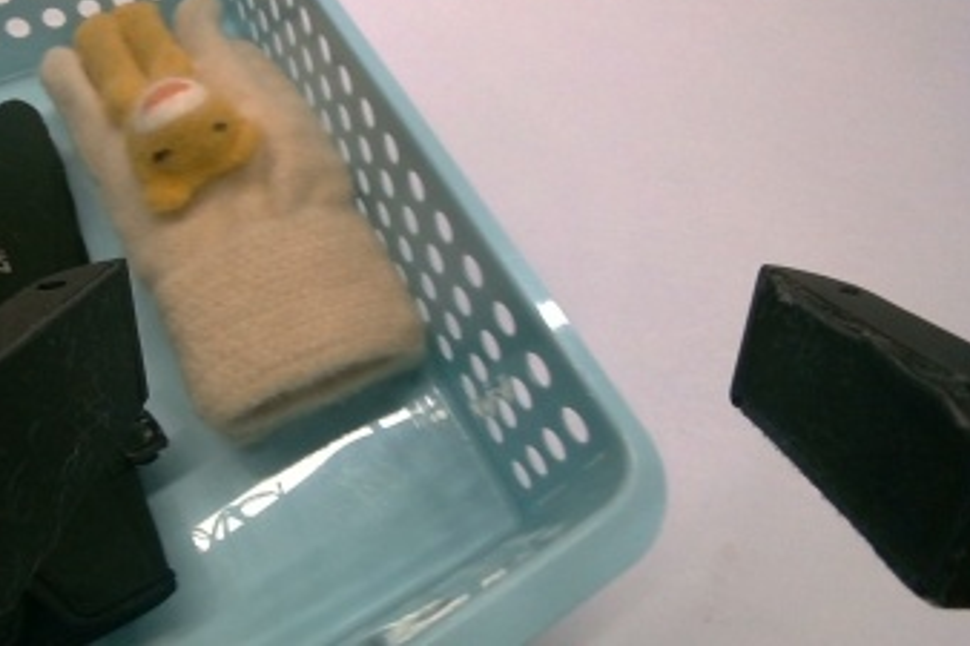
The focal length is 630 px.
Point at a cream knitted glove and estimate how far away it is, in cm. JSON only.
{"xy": [271, 277], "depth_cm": 18.2}
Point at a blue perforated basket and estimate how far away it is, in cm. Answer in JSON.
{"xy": [423, 529], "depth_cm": 19.1}
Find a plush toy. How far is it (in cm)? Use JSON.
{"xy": [190, 136], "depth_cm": 18.4}
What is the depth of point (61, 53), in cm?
24.6
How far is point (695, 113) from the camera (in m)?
0.286
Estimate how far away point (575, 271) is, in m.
0.242
